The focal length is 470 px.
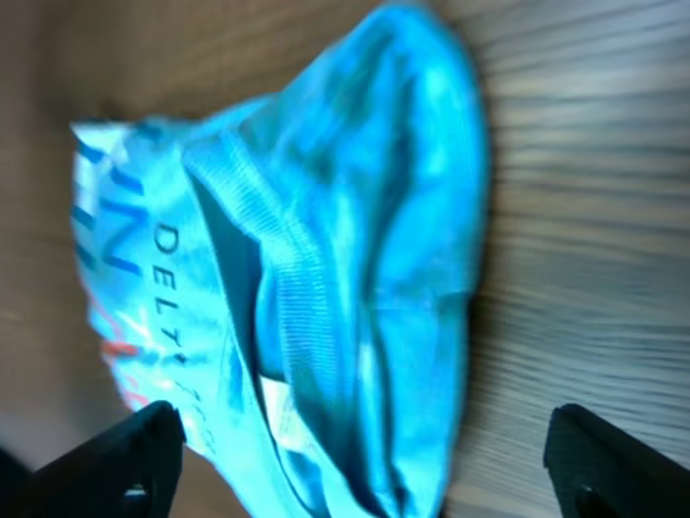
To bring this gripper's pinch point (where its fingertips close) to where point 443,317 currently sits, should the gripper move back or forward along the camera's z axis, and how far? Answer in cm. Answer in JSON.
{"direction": "forward", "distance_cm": 5.2}

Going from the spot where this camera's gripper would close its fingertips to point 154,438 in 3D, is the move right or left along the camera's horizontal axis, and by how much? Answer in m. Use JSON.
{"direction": "left", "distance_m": 0.038}

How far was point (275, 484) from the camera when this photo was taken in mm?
211

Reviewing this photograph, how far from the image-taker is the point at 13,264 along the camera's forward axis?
45.2cm

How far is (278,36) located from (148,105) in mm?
100

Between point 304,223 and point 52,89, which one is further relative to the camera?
point 52,89

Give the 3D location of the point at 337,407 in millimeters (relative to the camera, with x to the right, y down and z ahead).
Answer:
(-3, 53, 167)

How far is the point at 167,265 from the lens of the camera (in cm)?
20.3

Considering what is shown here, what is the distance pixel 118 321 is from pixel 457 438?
0.179m

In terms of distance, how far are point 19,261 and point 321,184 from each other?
16.43 inches

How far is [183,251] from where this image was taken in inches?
7.73

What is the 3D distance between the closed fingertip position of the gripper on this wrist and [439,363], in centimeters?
6.2

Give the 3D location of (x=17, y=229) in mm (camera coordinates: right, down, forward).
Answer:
(-285, -26, 415)

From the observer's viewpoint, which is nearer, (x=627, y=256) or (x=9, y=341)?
(x=627, y=256)

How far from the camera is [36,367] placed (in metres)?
0.511

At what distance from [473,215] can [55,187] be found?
324 millimetres

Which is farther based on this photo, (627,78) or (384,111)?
(384,111)

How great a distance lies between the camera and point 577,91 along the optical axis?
129mm

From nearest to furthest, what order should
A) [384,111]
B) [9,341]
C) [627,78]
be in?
[627,78], [384,111], [9,341]

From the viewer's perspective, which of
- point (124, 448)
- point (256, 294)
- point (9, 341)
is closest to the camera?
point (124, 448)

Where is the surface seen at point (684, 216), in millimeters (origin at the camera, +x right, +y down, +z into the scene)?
(93, -12, 123)

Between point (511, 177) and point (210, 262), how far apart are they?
0.388 feet

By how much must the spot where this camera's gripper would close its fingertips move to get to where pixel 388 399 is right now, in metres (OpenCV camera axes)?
(0.012, 0.016, 0.071)

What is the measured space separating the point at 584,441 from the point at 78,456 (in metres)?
0.081

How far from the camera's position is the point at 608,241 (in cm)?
13.6

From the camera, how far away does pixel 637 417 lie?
0.147 metres

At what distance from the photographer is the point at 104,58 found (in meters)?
0.260
